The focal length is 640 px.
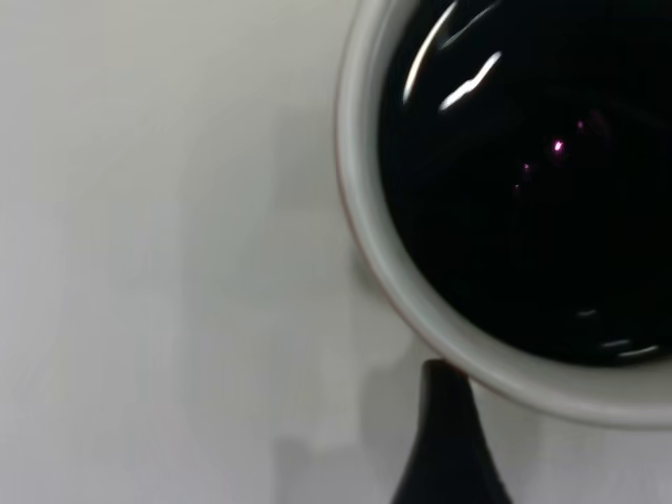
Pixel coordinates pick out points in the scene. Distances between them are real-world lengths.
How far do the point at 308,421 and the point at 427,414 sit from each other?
9.4 cm

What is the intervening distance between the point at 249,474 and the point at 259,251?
2.65 inches

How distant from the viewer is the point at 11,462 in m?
0.209

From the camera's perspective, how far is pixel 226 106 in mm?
193

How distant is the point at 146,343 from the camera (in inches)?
7.82

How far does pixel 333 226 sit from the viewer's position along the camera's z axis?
188 mm

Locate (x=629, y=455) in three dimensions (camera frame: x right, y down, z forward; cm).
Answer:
(7.8, 5.3, 17.7)

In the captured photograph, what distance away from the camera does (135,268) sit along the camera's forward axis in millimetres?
199

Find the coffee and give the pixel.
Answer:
[524,177]

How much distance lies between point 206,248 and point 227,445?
60mm

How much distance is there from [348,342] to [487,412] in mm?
44

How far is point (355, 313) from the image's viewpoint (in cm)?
18.8

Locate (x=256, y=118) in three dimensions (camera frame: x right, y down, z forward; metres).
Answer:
(-0.026, -0.042, 0.191)

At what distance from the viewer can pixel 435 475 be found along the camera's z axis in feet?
0.285

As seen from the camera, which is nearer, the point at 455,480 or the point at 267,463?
the point at 455,480

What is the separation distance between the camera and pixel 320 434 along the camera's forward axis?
191 mm

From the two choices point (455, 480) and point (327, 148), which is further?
point (327, 148)

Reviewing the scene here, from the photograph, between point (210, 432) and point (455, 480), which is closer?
point (455, 480)
